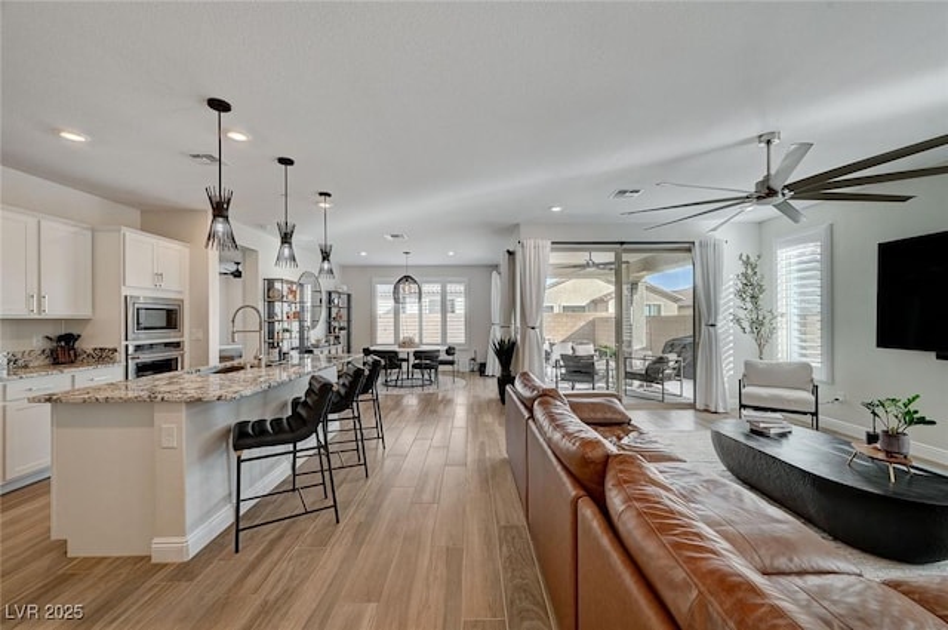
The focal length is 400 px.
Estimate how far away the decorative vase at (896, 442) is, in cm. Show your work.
Opposite edges: (878, 443), (909, 443)
Actual size ≈ 18.5 cm
Size in pixels = 909 - 878 = 31 px
Depth = focal length × actual size / size in pixels = 400 × 18.5 / 31 = 238.7 cm
